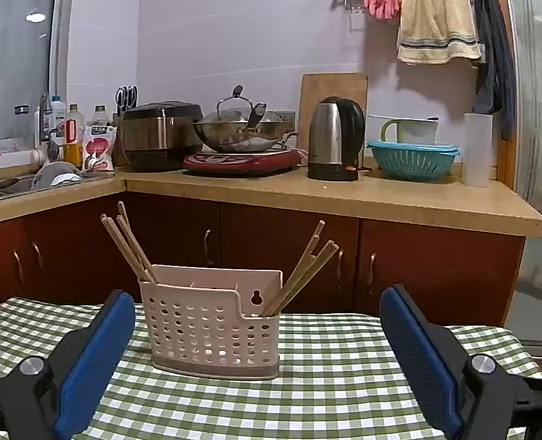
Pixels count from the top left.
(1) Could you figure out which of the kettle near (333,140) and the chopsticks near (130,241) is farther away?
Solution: the kettle
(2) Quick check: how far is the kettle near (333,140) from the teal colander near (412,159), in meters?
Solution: 0.232 m
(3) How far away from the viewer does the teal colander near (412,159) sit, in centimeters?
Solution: 90.2 cm
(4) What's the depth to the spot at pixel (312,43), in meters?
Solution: 1.207 m
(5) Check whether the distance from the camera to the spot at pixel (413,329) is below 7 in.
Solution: yes
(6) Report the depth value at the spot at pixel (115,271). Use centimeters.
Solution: 101.7 cm
